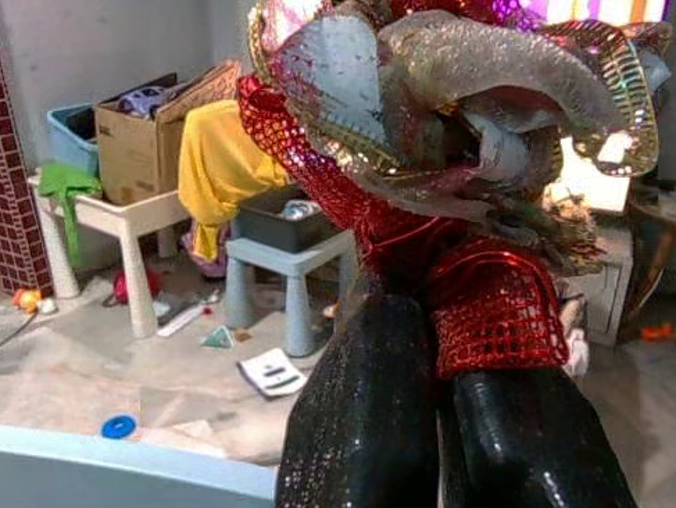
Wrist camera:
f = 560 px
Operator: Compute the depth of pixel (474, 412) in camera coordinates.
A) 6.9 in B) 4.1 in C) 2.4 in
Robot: C
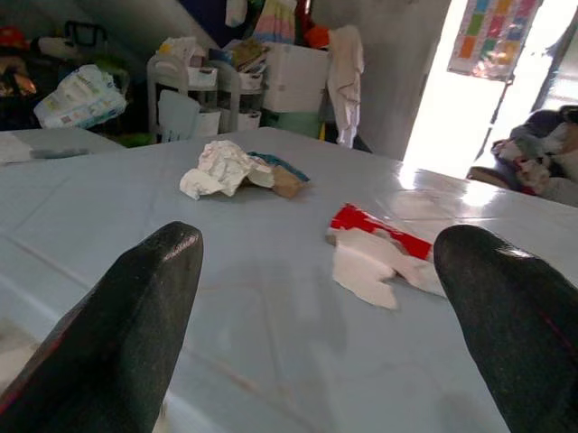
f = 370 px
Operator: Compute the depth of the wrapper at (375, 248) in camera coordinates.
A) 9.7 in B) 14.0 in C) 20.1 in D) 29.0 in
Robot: B
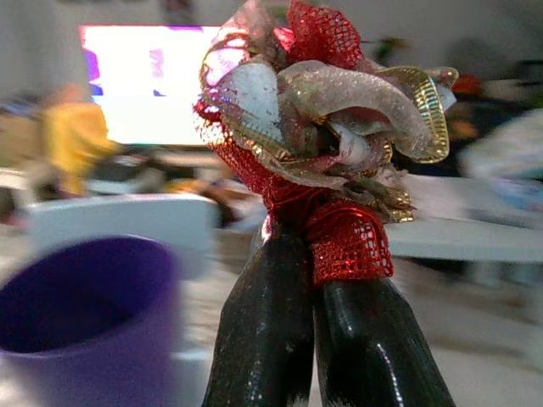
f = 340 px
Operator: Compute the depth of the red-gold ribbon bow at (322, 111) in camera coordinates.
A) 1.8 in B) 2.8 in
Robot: B
